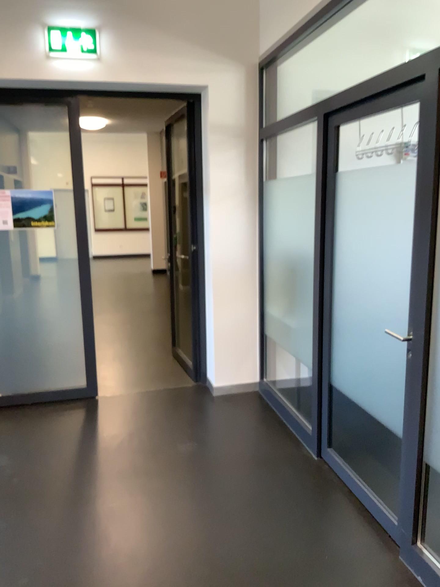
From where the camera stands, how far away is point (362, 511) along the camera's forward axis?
8.34 feet

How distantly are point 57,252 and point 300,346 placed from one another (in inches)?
80.4

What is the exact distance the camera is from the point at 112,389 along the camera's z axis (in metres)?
4.22

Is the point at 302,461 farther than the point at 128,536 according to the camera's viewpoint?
Yes

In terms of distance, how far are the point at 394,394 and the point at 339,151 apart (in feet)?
4.61

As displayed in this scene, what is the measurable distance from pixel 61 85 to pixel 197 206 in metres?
1.36

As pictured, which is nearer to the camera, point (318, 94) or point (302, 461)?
point (302, 461)

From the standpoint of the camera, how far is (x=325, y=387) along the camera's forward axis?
9.84 feet

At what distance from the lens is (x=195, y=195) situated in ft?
13.6

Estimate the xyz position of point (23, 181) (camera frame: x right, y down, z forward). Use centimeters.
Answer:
(-150, -81, 375)

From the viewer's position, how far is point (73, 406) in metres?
3.92

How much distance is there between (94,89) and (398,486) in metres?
3.17

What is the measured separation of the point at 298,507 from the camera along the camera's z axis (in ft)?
8.50

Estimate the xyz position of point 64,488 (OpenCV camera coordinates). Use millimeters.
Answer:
(-879, 1142, 2791)

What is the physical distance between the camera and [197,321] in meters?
4.34

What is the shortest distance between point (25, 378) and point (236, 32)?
3.18 meters

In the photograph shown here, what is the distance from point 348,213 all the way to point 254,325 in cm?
163

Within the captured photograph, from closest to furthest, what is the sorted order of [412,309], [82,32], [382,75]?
[412,309] < [382,75] < [82,32]

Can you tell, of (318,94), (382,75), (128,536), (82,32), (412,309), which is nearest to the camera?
(412,309)

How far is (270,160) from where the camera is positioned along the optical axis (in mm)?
3924

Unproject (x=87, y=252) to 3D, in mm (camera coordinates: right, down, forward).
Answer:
(-1056, -279, 3936)

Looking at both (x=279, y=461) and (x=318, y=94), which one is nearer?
(x=279, y=461)

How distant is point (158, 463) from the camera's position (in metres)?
3.03
